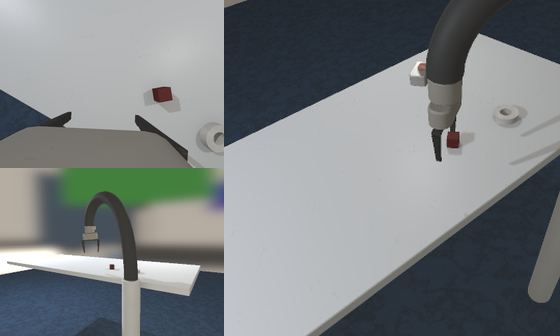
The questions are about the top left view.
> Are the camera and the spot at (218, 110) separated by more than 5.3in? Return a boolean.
true
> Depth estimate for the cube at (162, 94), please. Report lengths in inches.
about 9.7in
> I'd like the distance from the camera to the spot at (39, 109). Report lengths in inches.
about 10.3in
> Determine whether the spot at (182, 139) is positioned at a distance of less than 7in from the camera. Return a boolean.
false
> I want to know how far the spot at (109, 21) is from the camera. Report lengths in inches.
about 10.6in
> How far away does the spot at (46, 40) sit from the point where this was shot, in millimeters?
about 262mm
